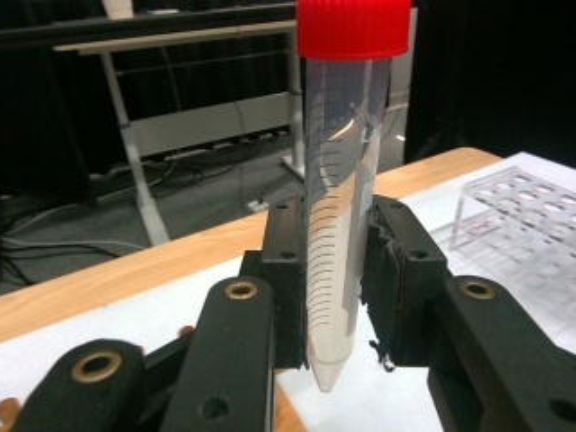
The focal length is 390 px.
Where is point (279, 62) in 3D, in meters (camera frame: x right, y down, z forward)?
(-0.043, -0.844, 2.143)

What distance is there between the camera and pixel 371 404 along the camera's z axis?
0.847 feet

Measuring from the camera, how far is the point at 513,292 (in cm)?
33.5

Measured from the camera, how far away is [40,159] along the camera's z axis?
1508mm

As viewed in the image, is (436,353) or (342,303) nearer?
(436,353)

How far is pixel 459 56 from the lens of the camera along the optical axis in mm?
1317

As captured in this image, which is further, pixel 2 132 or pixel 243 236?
pixel 2 132

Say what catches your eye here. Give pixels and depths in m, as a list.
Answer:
- tube (341, 180): 0.073 m

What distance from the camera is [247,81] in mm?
2069

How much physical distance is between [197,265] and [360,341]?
203 mm

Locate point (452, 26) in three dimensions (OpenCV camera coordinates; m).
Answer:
(0.546, -0.629, 1.273)

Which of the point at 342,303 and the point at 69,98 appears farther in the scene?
the point at 69,98

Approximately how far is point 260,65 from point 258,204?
825 millimetres

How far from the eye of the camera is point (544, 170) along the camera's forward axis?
1.708 ft

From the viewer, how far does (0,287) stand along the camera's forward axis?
4.427 ft

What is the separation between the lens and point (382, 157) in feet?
6.773

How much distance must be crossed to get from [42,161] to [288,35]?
43.19 inches

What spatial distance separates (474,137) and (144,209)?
1340 mm
